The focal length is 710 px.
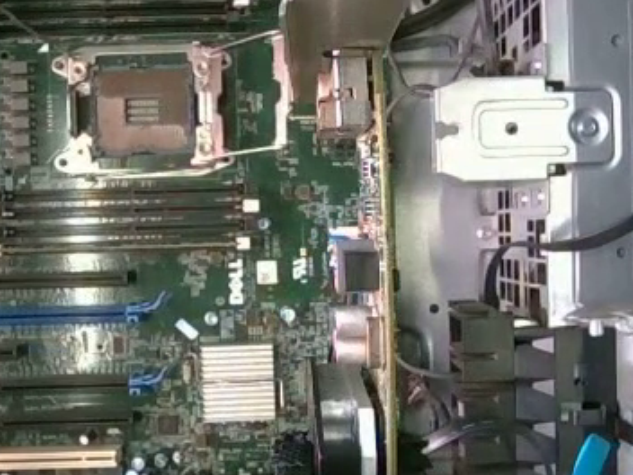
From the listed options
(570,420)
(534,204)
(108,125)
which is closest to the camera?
(570,420)

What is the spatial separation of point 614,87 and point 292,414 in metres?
0.24

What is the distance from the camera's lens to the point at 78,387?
40.8cm

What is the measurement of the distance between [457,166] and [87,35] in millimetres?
227

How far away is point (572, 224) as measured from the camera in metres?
0.34

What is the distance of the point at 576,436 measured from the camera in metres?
0.33

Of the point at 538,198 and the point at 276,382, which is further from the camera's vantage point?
the point at 276,382

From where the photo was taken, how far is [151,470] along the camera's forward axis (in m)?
0.41

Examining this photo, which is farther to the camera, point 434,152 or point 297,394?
point 297,394

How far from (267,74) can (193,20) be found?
0.05 meters

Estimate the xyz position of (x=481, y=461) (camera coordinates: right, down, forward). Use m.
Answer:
(0.080, 0.110, 0.344)

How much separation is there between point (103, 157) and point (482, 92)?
21.4cm

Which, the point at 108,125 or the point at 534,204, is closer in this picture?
the point at 534,204

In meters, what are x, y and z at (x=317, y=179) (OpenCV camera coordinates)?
(0.001, -0.034, 0.413)

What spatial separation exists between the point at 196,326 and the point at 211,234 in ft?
0.18

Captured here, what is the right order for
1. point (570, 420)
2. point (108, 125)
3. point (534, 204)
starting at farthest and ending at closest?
point (108, 125), point (534, 204), point (570, 420)

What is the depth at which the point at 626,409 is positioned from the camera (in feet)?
1.10

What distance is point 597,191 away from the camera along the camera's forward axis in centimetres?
33.7

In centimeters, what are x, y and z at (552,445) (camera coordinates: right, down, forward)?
(11.3, 9.9, 33.6)

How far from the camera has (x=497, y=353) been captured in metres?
0.34

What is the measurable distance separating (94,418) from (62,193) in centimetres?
13.1

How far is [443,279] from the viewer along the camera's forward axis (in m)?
0.43

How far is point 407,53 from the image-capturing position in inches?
16.97
